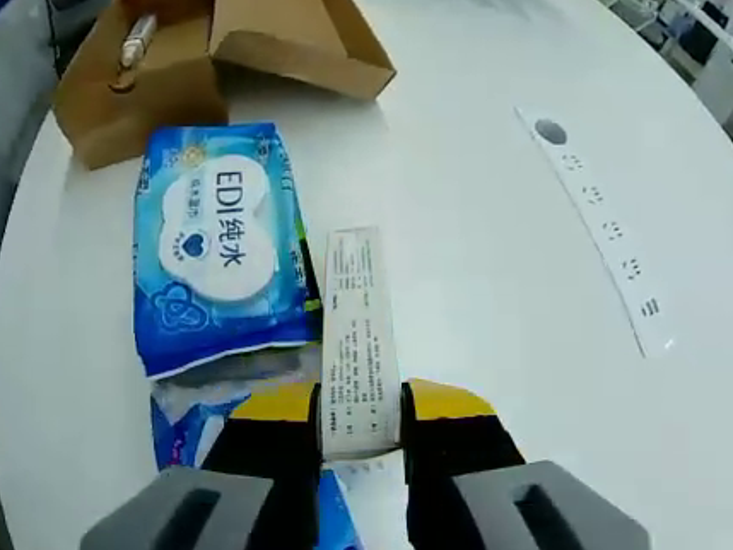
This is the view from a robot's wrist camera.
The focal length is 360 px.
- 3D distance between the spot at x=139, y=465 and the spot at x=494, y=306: 27.2 centimeters
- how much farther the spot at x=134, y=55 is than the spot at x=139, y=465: 13.3 centimeters
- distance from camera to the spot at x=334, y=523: 14.5 centimeters
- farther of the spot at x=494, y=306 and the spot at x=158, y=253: the spot at x=494, y=306
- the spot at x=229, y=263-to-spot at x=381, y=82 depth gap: 8.5 centimeters
